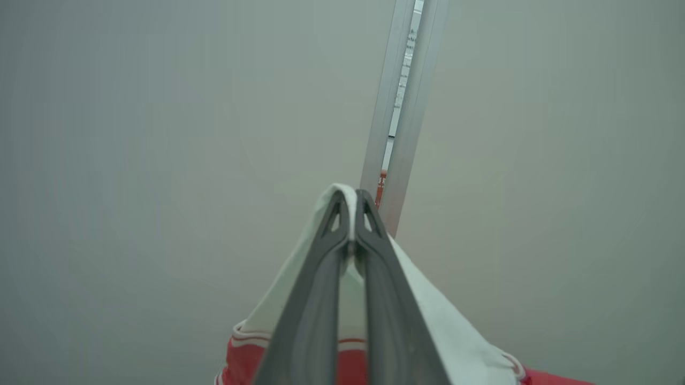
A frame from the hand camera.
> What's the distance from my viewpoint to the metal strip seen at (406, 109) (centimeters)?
41.0 centimeters
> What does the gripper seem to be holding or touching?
It is pinching a piece of white cloth with red at its lower edges.
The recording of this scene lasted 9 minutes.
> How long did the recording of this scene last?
9 minutes
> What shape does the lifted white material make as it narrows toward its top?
Triangle
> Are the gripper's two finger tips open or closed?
Closed
